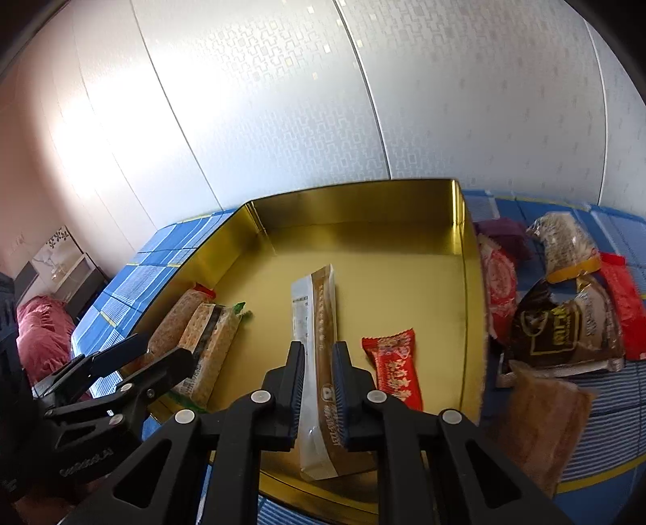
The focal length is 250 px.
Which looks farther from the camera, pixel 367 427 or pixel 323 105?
pixel 323 105

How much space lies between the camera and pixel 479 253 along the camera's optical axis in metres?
0.127

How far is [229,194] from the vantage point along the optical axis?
0.503 metres

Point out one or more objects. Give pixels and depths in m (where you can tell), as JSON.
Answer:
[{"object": "gold tin", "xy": [464, 259]}, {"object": "tabletop", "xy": [606, 440]}, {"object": "wall panels", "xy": [100, 133]}, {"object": "red candy", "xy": [393, 369], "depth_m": 0.134}, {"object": "long brown sachet", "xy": [318, 322], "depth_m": 0.181}]

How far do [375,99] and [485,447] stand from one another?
0.378 m

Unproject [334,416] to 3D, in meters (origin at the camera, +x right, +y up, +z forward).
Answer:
(0.009, -0.074, 0.121)

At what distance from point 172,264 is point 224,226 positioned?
182 mm

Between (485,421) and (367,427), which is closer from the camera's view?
(367,427)

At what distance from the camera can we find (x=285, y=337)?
20.0cm

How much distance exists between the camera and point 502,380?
0.109m

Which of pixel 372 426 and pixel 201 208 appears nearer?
pixel 372 426

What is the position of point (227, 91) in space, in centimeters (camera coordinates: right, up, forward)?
(-15.9, 33.2, 32.0)

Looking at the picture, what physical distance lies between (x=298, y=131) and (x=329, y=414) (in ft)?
1.285

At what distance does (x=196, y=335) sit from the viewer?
19.7 centimetres

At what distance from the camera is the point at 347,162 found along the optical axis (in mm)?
363

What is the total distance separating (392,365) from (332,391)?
3.9cm

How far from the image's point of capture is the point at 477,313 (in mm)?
118

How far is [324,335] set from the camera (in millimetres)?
169
